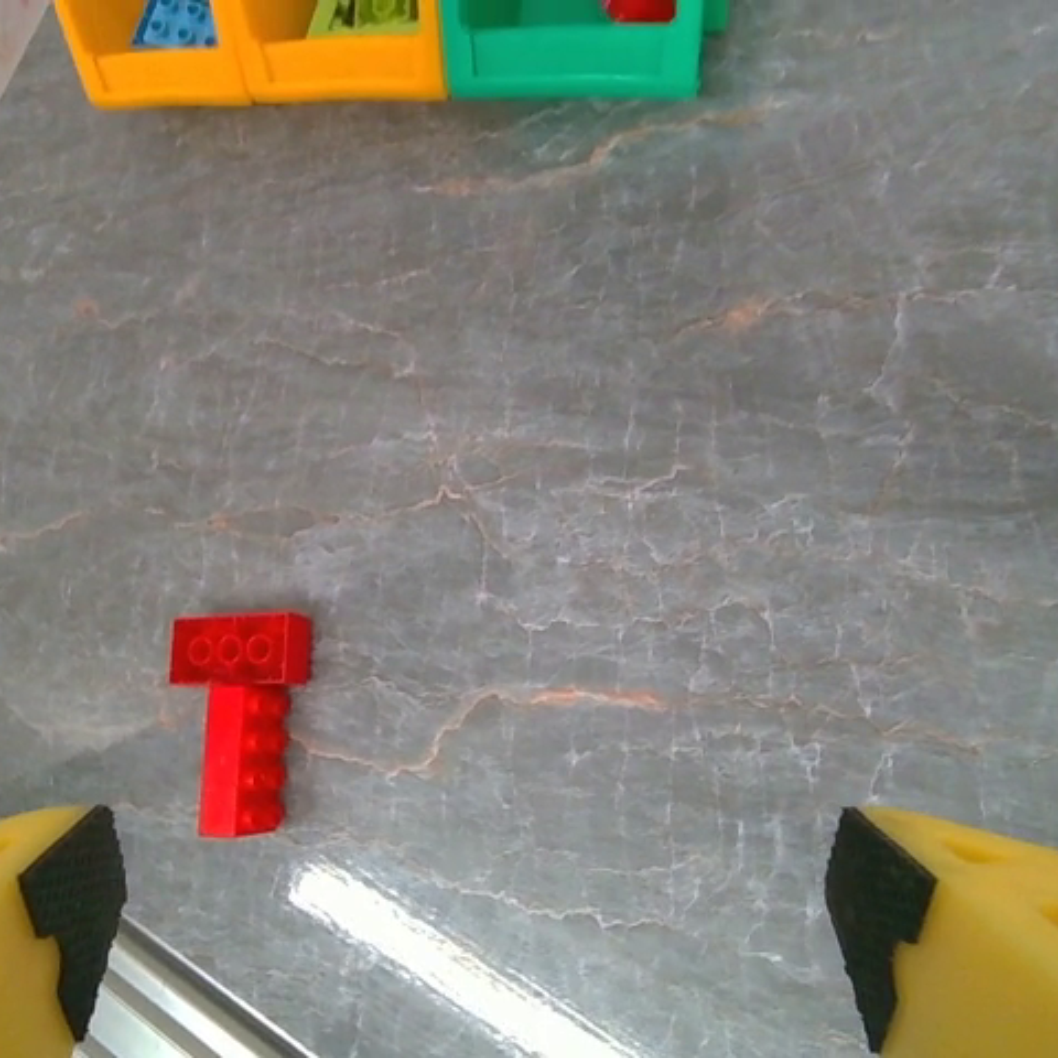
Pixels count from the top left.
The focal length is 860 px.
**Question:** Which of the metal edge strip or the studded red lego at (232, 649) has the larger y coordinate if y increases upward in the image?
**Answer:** the studded red lego

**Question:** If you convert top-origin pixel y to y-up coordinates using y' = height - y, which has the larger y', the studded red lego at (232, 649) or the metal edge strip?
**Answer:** the studded red lego

